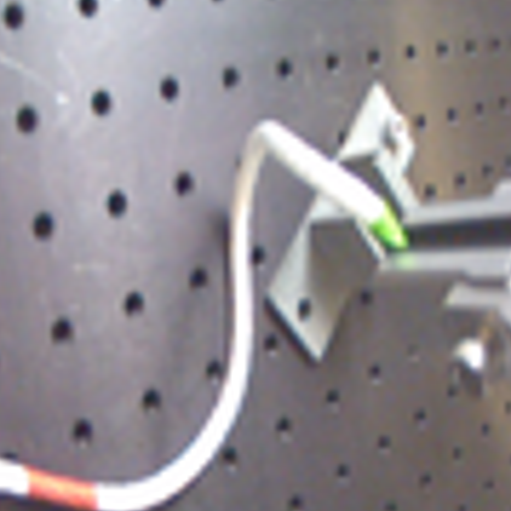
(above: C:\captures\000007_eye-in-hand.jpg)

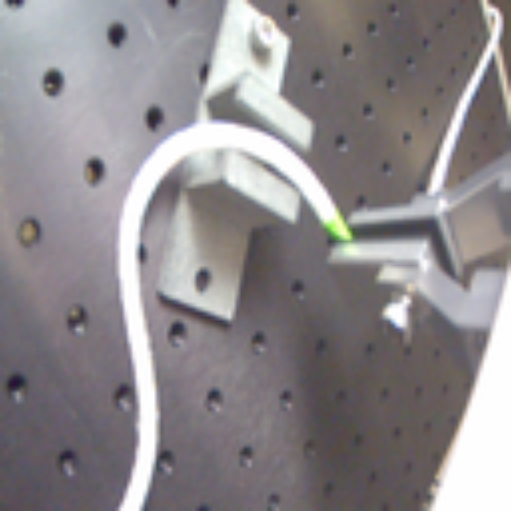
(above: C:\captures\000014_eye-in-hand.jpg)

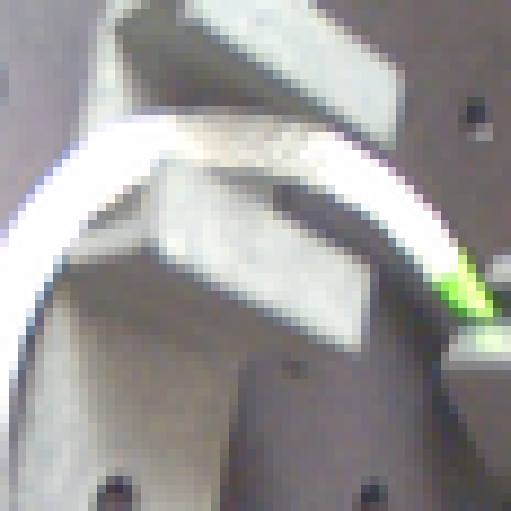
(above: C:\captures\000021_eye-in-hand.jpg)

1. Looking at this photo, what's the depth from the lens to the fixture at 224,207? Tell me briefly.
About 98 mm.
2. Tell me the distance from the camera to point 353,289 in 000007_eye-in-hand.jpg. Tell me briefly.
Its depth is about 243 mm.
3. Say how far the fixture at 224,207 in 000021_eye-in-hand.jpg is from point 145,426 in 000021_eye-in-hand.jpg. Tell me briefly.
My estimate is 32 mm.
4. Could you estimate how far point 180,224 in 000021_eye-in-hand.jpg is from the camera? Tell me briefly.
Close to 95 mm.
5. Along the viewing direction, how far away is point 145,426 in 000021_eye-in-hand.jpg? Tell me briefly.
It's 120 mm away.
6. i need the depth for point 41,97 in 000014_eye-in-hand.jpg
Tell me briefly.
Maybe 112 mm.
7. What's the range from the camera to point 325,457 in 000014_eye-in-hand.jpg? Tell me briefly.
I'd say 188 mm.
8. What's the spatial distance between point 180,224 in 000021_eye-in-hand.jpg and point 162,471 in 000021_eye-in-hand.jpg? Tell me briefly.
It comes to 35 mm.
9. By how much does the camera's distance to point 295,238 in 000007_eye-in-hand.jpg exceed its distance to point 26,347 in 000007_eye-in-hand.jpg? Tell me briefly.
Just about 56 mm.
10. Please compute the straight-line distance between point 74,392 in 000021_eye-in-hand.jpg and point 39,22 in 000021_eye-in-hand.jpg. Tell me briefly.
Looks like 36 mm.
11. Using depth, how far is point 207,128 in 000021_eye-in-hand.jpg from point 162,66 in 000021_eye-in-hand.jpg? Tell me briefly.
Straight line: 8 mm.
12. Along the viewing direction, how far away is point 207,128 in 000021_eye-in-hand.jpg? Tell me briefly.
Around 121 mm.
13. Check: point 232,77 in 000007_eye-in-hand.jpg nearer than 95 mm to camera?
No
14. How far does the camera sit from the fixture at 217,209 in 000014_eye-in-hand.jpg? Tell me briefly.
Its depth is about 143 mm.
